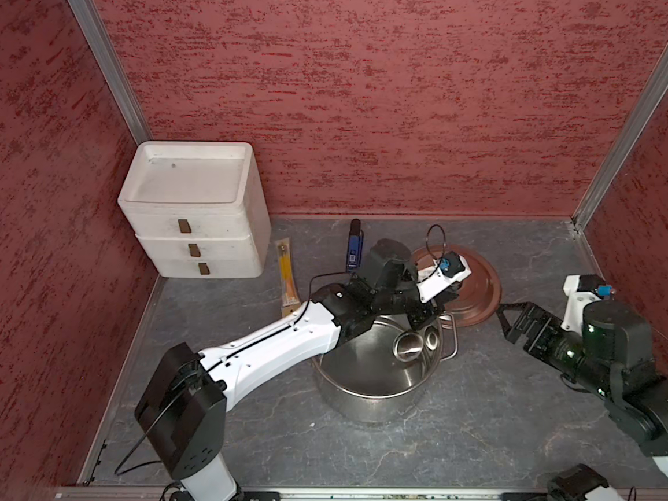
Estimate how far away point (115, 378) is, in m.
0.96
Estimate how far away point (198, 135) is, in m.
1.06
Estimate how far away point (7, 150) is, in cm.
65.8
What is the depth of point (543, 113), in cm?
100.6
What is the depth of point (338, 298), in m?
0.60
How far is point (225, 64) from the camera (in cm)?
91.6
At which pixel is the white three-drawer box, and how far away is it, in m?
(195, 209), 0.914 m
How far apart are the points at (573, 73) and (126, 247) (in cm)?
110.0
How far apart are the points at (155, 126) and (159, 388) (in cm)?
79.3
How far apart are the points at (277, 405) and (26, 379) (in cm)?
43.6
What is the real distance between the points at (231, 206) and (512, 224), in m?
0.79
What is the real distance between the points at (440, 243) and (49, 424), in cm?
95.5
